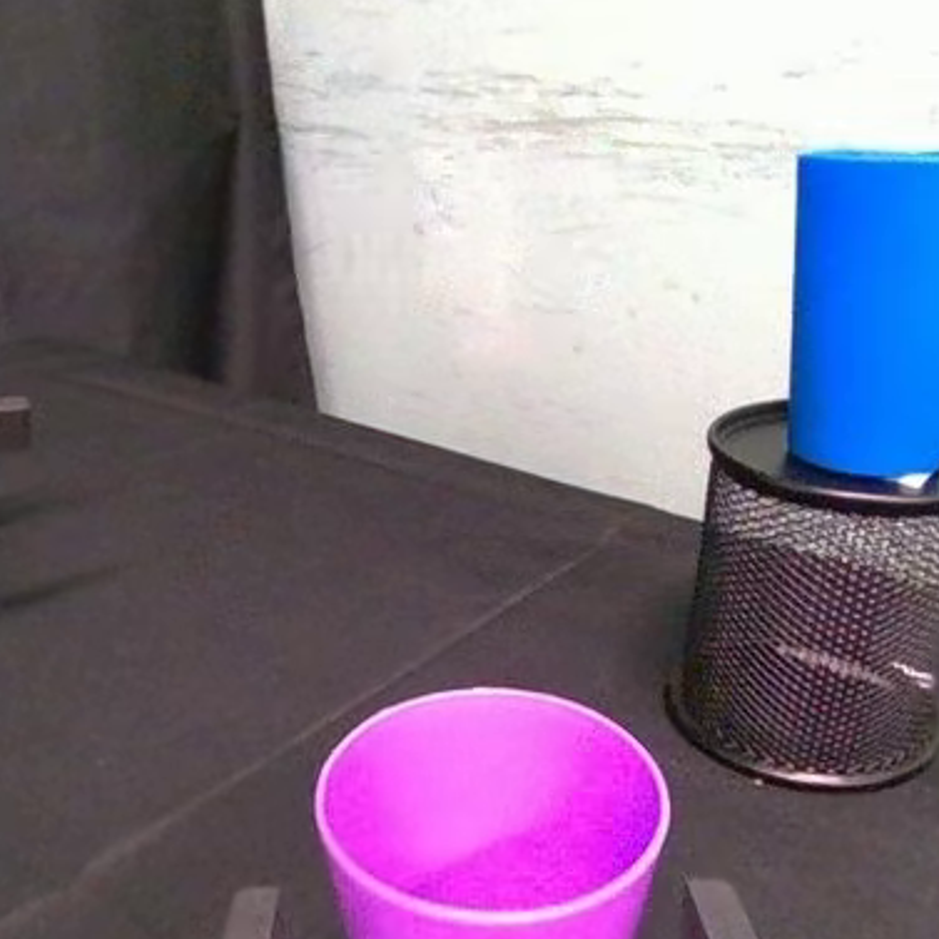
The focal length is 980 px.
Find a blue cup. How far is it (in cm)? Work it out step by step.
Position in the image: (907, 237)
Edge pixels: (918, 473), (929, 152)
Size in pixels = √((929 − 918)² + (473 − 152)²) = 321 px
Real size ≈ 8.5 cm
Distance = focal length × real size ÷ size in pixels = 980 × 8.5 ÷ 321 = 26.0 cm
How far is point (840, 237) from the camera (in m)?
0.250
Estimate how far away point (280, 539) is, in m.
0.473
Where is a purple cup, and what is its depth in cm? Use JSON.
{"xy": [494, 818], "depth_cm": 21.5}
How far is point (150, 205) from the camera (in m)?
0.871
